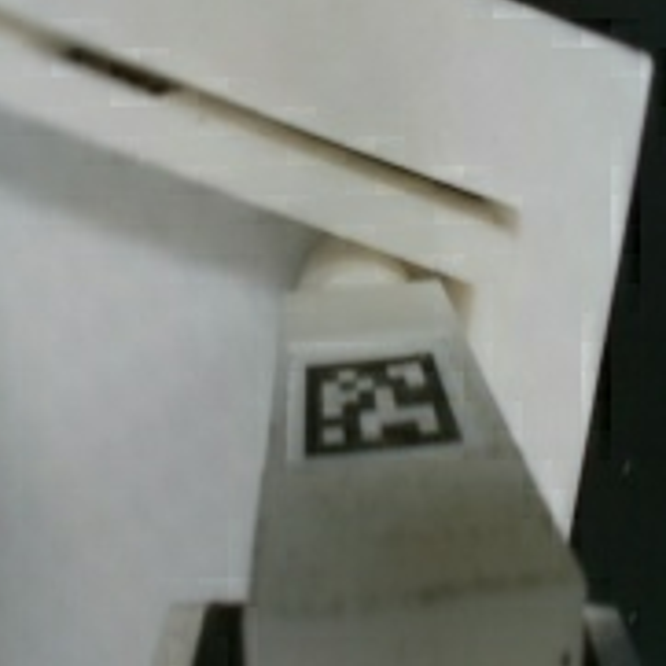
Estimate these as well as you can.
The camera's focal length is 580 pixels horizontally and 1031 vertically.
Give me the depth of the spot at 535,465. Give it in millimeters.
118mm.
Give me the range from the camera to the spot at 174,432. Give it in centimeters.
14.7cm.
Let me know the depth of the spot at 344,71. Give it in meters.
0.107m.
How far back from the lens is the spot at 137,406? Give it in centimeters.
14.6cm.
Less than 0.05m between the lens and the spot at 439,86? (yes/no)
No.
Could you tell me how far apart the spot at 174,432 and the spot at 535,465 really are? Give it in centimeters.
8.6cm.
